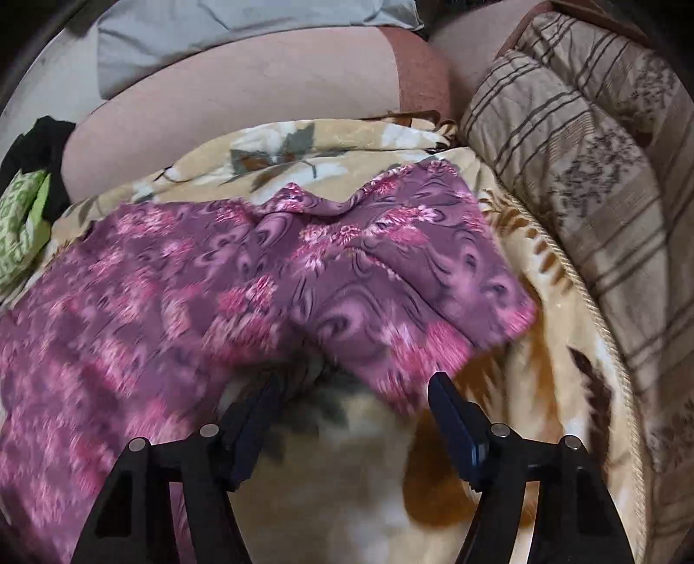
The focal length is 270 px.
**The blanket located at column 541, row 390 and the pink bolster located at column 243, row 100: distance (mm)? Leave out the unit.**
440

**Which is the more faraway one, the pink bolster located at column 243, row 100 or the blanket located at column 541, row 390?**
pink bolster

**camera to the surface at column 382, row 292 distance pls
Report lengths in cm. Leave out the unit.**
14.8

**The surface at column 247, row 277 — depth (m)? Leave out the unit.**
0.172

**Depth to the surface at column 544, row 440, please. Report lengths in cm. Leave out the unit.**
9.7

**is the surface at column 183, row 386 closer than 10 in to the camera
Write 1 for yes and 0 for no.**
1

